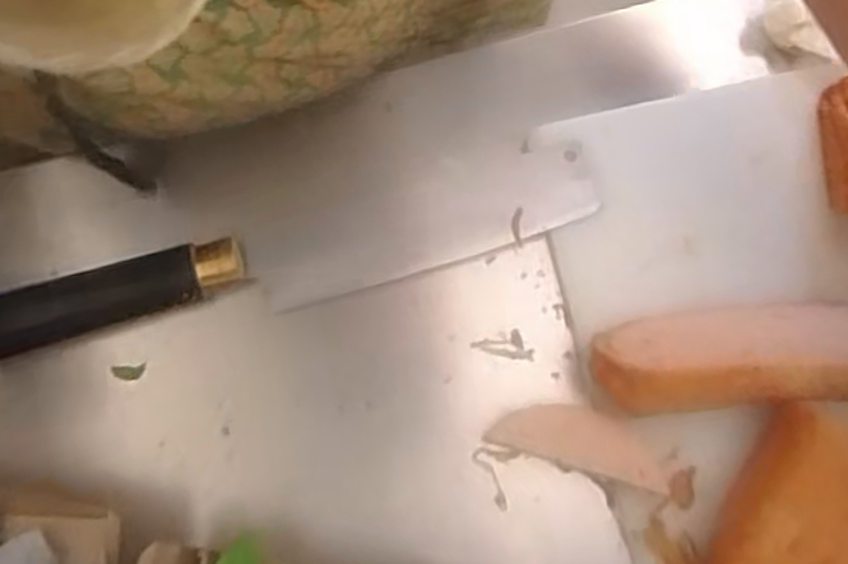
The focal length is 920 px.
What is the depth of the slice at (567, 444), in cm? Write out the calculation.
Edges: (493, 422), (672, 477)
Actual size ≈ 8.7 cm
Size in pixels = √((672 − 493)² + (477 − 422)²) = 187 px
Distance from the camera = focal length × actual size ÷ size in pixels = 920 × 8.7 ÷ 187 = 42.8 cm
